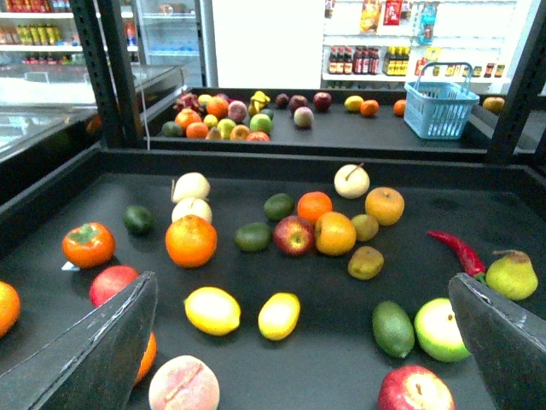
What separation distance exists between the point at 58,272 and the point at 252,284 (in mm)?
376

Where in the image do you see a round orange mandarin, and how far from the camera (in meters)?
(192,242), 0.623 meters

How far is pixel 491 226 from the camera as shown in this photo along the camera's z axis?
0.795 metres

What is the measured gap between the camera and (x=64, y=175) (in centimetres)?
84.9

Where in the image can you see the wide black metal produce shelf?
(299, 161)

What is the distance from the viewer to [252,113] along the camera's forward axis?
156.3 centimetres

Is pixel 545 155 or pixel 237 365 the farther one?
pixel 545 155

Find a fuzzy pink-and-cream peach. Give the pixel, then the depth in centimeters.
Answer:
(183,385), 38.3 centimeters

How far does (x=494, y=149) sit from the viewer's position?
98.7 cm

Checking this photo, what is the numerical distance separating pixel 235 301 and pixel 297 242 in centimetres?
16.2

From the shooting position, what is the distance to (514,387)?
0.251ft

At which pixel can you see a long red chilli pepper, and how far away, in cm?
(456, 249), 69.3 cm

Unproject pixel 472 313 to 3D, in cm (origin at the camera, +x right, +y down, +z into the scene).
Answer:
(5.3, 2.7, 8.9)

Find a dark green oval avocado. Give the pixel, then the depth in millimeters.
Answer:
(392, 328), 486 millimeters

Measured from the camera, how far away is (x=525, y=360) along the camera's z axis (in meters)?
0.073

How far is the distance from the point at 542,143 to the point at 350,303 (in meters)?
0.832

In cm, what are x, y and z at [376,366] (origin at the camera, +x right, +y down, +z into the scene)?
(14.9, 22.5, 48.5)

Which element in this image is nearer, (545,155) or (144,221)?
(144,221)

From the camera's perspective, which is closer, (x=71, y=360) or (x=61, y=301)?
(x=71, y=360)

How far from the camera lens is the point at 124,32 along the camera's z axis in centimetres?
94.4

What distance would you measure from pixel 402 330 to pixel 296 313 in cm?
15.7

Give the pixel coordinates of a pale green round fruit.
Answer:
[443, 328]

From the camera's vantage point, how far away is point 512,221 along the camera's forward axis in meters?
0.816
